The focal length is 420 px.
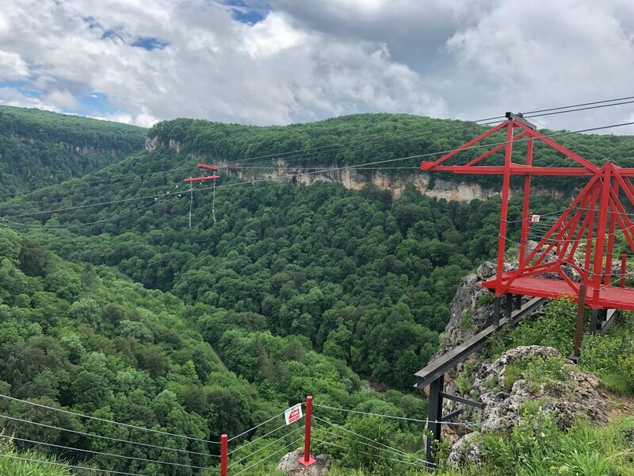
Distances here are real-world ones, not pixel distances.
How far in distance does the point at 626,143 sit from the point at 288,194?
1657 inches

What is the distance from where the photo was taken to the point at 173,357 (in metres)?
29.2

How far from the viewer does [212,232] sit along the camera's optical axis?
63.0m

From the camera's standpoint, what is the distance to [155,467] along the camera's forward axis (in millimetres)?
18453

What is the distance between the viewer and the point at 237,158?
75625 millimetres

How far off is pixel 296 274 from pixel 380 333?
15.9m

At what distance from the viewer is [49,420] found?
53.1 ft

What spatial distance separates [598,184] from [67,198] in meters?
80.9

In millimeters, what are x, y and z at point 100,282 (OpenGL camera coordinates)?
(-20358, -4206, -39438)

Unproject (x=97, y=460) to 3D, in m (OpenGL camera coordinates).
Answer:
(-8.95, -9.05, -17.09)

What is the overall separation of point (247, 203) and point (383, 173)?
76.0 ft

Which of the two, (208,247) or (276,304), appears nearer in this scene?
(276,304)

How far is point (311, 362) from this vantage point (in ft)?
114

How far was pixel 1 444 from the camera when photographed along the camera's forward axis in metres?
7.72

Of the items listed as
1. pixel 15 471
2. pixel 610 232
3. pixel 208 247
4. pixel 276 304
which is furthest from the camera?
pixel 208 247

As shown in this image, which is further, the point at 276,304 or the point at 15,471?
the point at 276,304

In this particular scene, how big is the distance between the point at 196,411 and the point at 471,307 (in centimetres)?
1640

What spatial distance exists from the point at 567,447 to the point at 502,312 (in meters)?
8.61

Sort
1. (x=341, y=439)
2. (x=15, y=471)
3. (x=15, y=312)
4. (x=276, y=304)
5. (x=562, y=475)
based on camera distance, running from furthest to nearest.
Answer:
(x=276, y=304), (x=15, y=312), (x=341, y=439), (x=15, y=471), (x=562, y=475)

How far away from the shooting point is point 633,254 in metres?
18.2

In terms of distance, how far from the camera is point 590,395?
23.8ft

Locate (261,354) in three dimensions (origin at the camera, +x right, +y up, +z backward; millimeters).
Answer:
(-4452, -9384, -33938)

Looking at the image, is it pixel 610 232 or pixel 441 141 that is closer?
pixel 610 232
